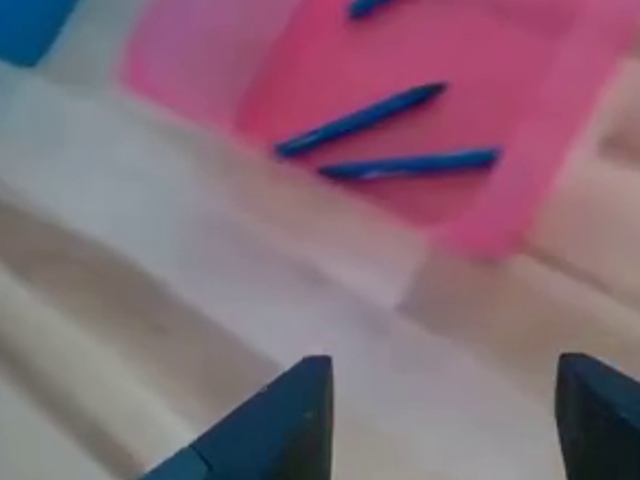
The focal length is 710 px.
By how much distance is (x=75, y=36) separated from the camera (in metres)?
0.458

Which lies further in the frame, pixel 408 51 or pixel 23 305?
pixel 23 305

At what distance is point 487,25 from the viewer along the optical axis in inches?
12.39

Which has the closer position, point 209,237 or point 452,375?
point 452,375

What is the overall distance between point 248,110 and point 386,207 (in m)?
0.100

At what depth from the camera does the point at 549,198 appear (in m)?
0.278

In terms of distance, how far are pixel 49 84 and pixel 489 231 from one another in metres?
0.319

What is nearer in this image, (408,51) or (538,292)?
(538,292)

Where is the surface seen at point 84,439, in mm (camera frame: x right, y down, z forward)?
(-113, 97, 352)

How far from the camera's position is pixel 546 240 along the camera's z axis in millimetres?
273

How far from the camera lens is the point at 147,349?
0.351 meters

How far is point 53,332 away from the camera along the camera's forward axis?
38.5 cm

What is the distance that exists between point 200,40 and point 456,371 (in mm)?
194

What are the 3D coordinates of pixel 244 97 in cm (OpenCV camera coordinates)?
(-3.7, -7.3, 37.2)

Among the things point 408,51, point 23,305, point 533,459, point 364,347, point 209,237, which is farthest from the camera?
point 23,305

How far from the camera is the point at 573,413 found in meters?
0.094

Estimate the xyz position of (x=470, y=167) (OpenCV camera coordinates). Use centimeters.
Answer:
(6.4, -3.0, 29.8)

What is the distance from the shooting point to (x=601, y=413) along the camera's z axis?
0.277 feet

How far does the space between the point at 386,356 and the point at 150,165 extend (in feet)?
0.581

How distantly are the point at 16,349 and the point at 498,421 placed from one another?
265 millimetres

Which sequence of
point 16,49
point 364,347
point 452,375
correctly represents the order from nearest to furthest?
point 452,375
point 364,347
point 16,49

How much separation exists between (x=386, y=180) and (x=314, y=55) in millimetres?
84

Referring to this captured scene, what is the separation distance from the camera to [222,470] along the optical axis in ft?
0.226
